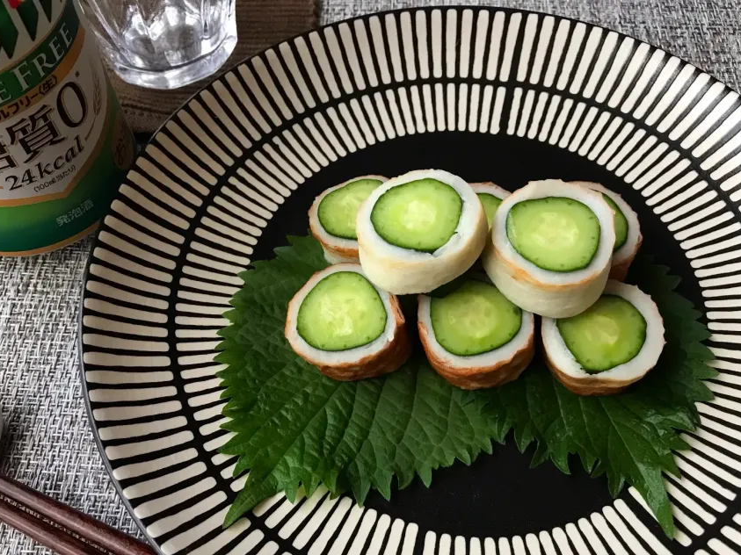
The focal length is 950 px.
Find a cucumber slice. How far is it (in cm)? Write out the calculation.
Location: (417, 214)
Edges: (373, 222), (461, 206)
Size in the image = sqrt((461 - 373)**2 + (222 - 206)**2) = 89 px
Real size ~ 2.1 cm
Depth = focal length * real size / size in the image = 950 * 2.1 / 89 = 22.4 cm
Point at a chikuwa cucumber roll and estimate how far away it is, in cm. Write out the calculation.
Location: (550, 247)
Edges: (536, 312), (566, 183)
Size in the image = sqrt((566 - 536)**2 + (312 - 183)**2) = 132 px
Real size ~ 3.1 cm
Depth = focal length * real size / size in the image = 950 * 3.1 / 132 = 22.3 cm
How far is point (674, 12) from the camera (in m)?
0.313
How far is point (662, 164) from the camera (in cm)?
26.4
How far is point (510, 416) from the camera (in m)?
0.233
